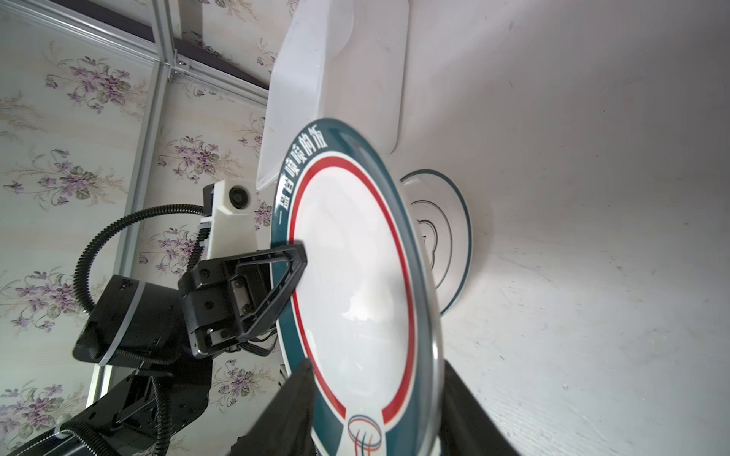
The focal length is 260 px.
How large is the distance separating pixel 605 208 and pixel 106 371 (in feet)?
2.86

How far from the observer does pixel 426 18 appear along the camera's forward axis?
392mm

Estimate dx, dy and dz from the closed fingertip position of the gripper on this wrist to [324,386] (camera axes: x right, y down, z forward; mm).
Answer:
(-28, 47, 71)

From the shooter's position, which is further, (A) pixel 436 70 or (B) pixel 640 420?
(A) pixel 436 70

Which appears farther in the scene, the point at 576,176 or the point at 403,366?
the point at 576,176

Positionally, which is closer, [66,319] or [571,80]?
[571,80]

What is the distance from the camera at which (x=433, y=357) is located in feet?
0.24

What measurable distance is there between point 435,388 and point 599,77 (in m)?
0.25

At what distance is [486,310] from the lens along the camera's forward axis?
0.812 ft

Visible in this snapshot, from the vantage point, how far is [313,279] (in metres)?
0.18

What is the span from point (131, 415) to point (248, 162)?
2.069 feet

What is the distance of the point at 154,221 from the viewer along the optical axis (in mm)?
631

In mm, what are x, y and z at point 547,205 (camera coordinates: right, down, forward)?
(149, -16, 215)

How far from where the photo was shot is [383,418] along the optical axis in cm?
11.4

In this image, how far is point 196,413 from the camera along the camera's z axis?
0.27 metres

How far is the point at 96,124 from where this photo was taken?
58.4cm

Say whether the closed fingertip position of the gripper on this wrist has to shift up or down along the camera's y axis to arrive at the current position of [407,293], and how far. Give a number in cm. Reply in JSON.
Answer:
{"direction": "up", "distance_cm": 2.7}

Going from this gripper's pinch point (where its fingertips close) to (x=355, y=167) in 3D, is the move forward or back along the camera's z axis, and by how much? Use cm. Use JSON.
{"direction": "forward", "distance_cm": 2.1}

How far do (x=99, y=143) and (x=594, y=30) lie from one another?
0.89 metres

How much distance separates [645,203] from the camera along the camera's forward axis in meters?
0.17

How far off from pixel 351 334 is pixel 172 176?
73.6 cm

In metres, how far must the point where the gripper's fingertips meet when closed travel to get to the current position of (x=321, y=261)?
0.09

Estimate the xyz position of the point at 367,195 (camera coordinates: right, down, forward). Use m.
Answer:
(-0.001, -0.013, 0.112)

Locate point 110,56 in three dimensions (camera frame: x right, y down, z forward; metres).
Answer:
(-0.611, -0.375, 0.601)

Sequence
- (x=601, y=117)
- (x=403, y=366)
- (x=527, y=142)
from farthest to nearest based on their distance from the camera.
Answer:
(x=527, y=142), (x=601, y=117), (x=403, y=366)

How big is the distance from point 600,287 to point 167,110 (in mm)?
893

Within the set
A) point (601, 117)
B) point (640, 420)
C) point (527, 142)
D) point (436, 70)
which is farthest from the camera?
point (436, 70)
